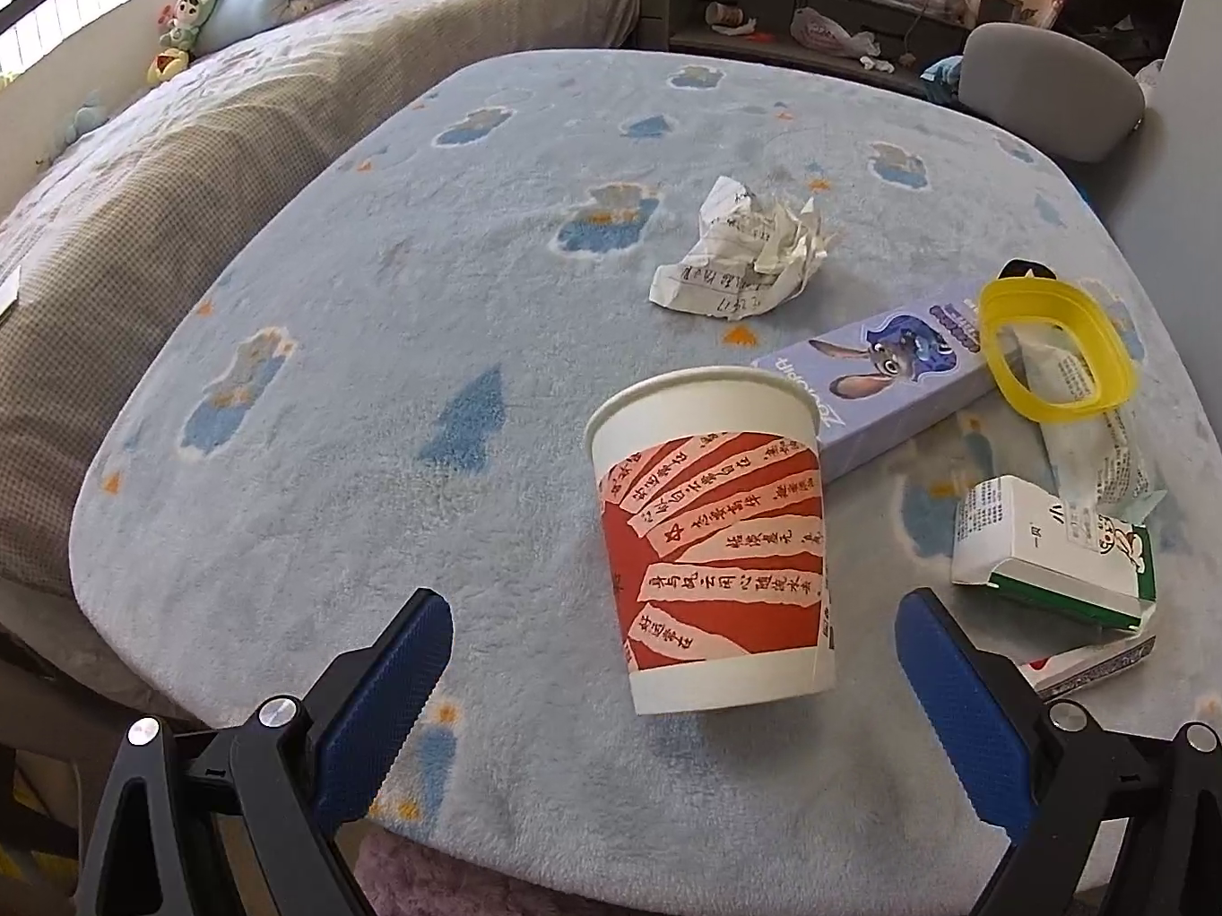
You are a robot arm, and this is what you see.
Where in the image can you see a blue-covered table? (357,345)
